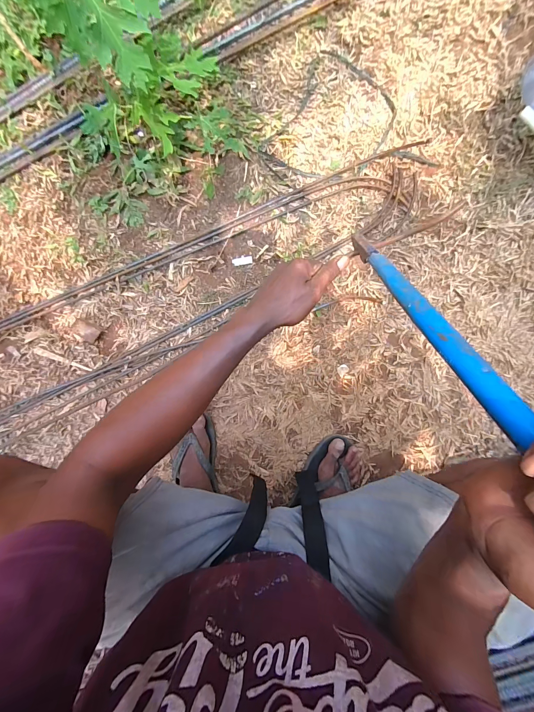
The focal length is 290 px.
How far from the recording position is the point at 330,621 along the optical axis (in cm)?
26.1

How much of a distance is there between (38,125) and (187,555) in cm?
96.8

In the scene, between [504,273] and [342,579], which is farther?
[504,273]

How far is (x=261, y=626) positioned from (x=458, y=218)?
87.4cm

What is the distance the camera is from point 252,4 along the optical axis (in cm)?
69.8

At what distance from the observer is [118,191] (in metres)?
0.671

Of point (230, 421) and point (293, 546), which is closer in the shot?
point (293, 546)

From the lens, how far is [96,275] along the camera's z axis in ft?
2.293

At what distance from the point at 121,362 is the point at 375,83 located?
35.14 inches

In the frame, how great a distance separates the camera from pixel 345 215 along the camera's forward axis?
0.706 m

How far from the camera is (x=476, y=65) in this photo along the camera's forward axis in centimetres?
65.5

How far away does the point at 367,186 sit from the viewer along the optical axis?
2.294ft

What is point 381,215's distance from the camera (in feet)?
2.292

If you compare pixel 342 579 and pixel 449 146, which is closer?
pixel 342 579

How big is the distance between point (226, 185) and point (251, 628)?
75.9 cm

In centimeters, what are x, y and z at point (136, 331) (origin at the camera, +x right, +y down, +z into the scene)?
(-32.4, -6.0, 72.5)

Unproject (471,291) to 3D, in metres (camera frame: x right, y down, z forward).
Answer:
(0.469, -0.149, 0.671)

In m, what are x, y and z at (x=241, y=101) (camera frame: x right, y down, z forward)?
(-0.058, -0.582, 0.671)

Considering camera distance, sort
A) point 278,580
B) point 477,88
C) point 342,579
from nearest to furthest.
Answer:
1. point 278,580
2. point 342,579
3. point 477,88

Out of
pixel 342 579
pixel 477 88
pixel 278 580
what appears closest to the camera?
pixel 278 580

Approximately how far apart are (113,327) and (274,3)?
85.9cm

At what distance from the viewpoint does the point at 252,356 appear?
2.296 ft

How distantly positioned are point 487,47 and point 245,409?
0.977m
